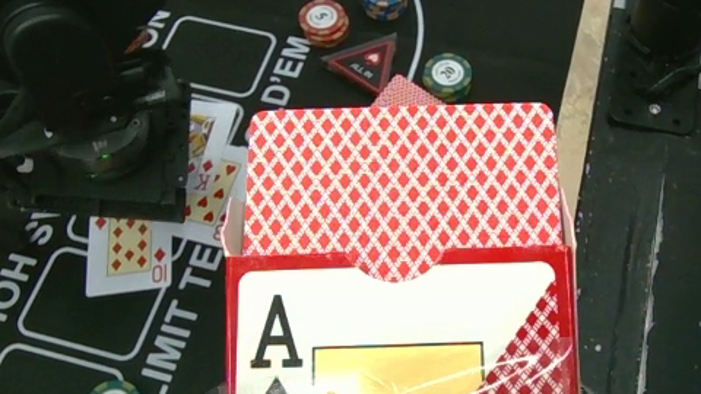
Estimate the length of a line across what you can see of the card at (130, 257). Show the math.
Real span ~ 6.3 cm
Endpoints: (86, 257), (170, 257)
Span in pixels = 170 - 86 = 84 px
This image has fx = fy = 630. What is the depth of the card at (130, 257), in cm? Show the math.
Distance from the camera = focal length * real span / span in pixels = 630 * 6.3 / 84 = 47.2 cm
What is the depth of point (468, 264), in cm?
11.6
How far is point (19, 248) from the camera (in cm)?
47.4
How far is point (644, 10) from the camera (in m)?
0.508
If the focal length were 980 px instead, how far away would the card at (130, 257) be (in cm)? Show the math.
Distance from the camera = focal length * real span / span in pixels = 980 * 6.3 / 84 = 73.5 cm
